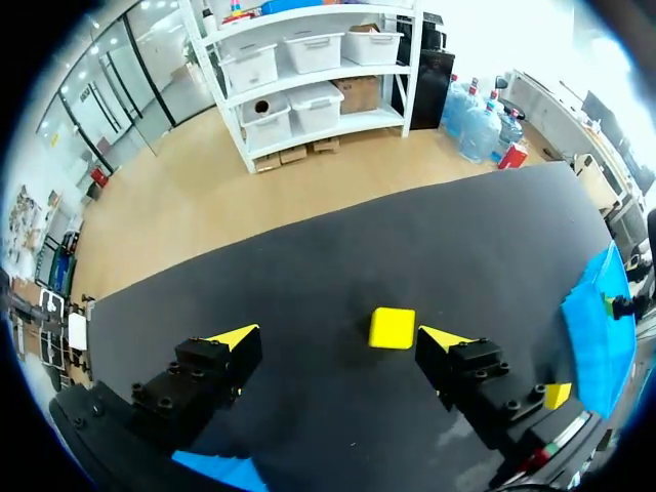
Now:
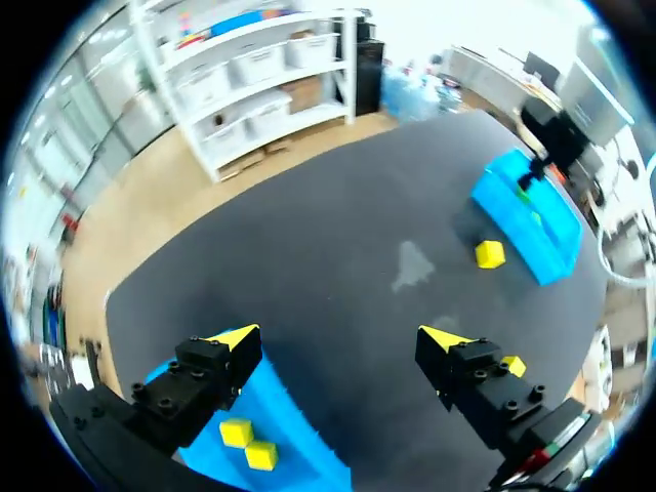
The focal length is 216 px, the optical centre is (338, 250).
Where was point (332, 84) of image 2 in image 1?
[391, 89]
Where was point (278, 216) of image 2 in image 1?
[302, 297]
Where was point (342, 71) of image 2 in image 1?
[404, 77]
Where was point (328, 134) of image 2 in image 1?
[380, 144]
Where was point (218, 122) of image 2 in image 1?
[262, 109]
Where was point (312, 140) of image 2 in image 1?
[361, 147]
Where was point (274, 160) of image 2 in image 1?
[317, 160]
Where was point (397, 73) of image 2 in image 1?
[461, 90]
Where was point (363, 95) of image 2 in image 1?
[422, 108]
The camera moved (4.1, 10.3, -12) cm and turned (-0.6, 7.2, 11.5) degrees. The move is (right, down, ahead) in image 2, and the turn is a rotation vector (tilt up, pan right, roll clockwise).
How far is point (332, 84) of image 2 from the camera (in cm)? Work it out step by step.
In image 1: (391, 89)
Lens distortion: too large to triangulate
Estimated depth ≈ 138.7 cm
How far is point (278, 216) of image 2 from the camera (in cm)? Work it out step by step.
In image 1: (302, 297)
Lens distortion: small
Without the rotation = (302, 297) rotated by (0.6, -7.2, -11.5) degrees = (284, 305)
Disparity in y = 305 - 216 = 89 px
Pixels from centre = 305 - 250 = 55 px
Depth = (focal length * move down - pixels from centre * move ahead) / disparity = (216 * 10.3 - 55 * (-12)) / 89 = (2224.8 - (-660)) / 89 = 2884.8 / 89 = 32.4 cm
